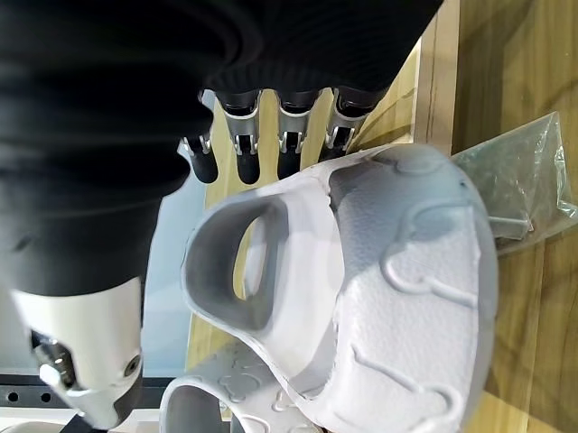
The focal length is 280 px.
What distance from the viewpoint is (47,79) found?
34 mm

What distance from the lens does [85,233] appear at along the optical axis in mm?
50

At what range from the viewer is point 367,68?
0.065m

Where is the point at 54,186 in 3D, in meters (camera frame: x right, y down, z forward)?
(-0.032, -0.007, 0.042)

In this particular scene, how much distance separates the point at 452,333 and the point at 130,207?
7.8 centimetres

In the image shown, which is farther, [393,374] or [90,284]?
[393,374]

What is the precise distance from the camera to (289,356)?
13.0cm

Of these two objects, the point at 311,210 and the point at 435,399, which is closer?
the point at 435,399

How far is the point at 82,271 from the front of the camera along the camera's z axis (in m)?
0.054

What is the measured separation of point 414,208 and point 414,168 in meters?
0.012

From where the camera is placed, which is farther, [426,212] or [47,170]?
[426,212]

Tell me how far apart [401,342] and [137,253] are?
72mm

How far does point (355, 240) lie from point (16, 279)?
0.075m

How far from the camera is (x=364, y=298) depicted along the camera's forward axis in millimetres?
79

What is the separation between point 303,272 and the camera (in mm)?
128

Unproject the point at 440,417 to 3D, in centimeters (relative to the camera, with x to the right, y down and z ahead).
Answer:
(4.2, 4.7, 7.2)

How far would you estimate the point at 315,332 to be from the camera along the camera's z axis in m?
0.124
